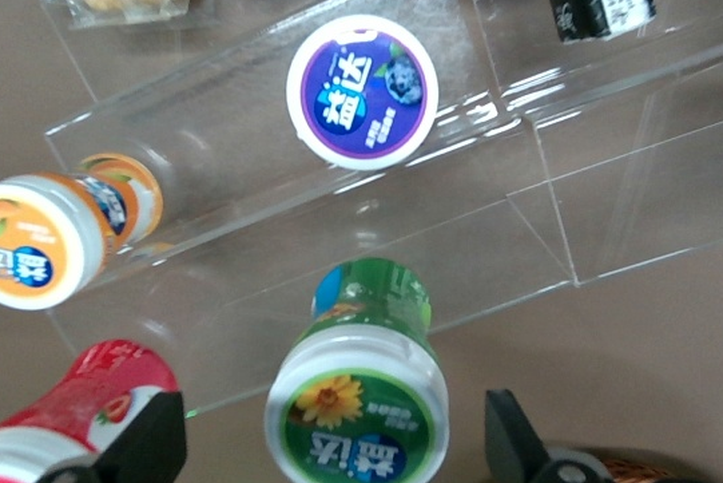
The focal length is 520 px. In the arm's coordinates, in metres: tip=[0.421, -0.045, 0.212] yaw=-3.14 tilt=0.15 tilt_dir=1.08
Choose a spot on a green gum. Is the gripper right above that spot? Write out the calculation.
Green gum: pixel (358, 414)
Spot straight below the gripper: (339, 395)
Gap right in the image ≈ 0.006 m
Gap up in the image ≈ -0.002 m
Image right, in the arm's axes = (cos(yaw), sin(yaw)) = (cos(-3.14), sin(-3.14)) = (-1.000, -0.002)
Image up, in the arm's axes = (-sin(yaw), cos(yaw)) = (0.002, -1.000)
Move = gap right × image right + gap up × image up = 0.006 × (-1.000, -0.002) + (-0.002) × (0.002, -1.000) = (-0.006, 0.002) m
Target = tip + move = (0.421, -0.045) + (-0.006, 0.002) = (0.415, -0.043) m
Length of the move = √((-0.006)² + 0.002²) = 0.006 m
Lined up (within 0.02 m)? 0.006 < 0.02, so yes
